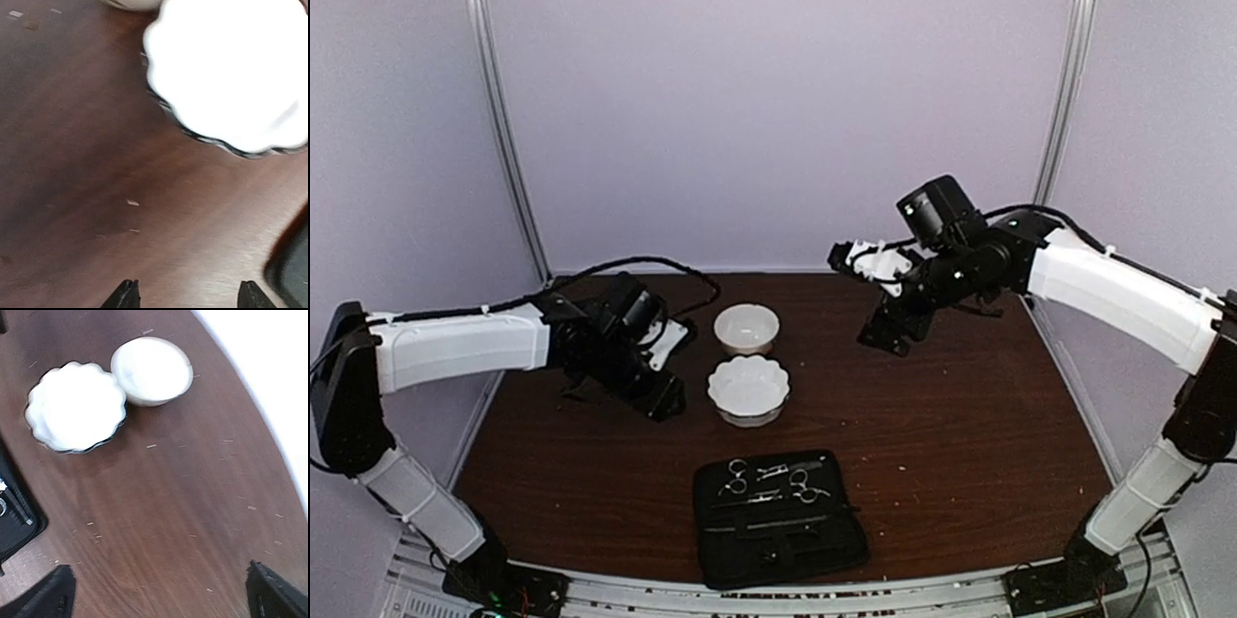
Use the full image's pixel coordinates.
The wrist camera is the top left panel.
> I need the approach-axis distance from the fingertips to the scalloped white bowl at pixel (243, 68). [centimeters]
About 9.9cm.
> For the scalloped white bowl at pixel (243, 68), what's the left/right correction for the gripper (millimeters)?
Right by 34mm.
